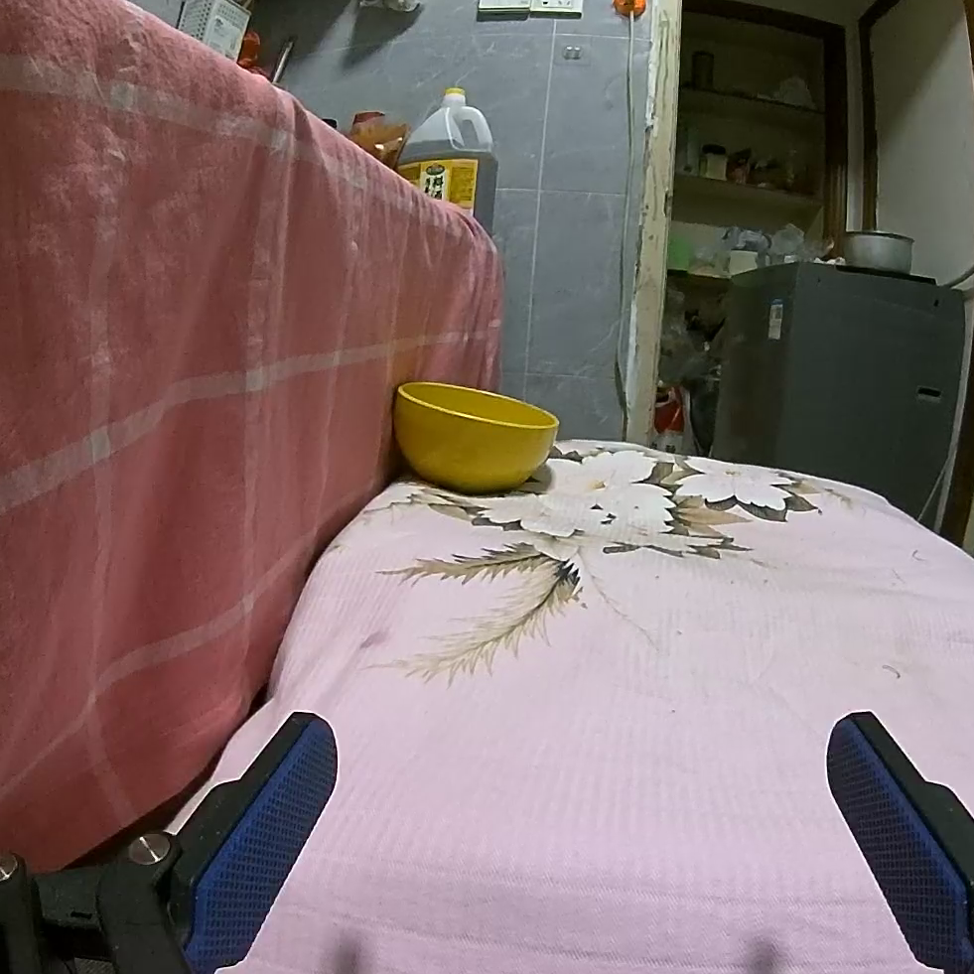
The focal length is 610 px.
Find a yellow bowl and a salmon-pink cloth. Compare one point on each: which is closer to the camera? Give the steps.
Yellow bowl: pixel (470, 441), depth ≈ 44.0 cm
Salmon-pink cloth: pixel (100, 311), depth ≈ 12.5 cm
Comparison: 12.5 < 44.0
Closer to the camera: salmon-pink cloth
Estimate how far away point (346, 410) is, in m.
0.357
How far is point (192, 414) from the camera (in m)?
0.199
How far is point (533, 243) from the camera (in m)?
0.843
